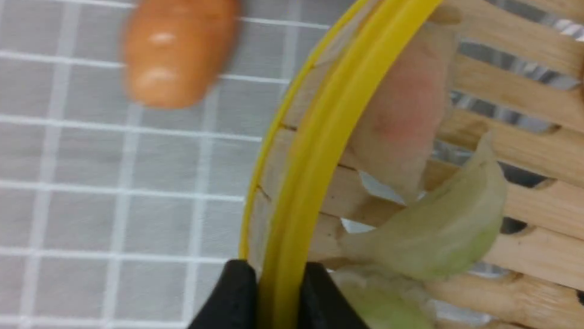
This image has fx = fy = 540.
### Which is nearer to us in this shot, the surface at (x=378, y=286) or the surface at (x=122, y=304)?
surface at (x=378, y=286)

### Work out how far the surface at (x=63, y=285) is from the camera's viewpoint. Give it in centimetres. Roughly is fine. Leave out the unit.
31

### Range to the surface at (x=87, y=119)? Give it in centimetres. Roughly is fine. Leave out the unit.
33

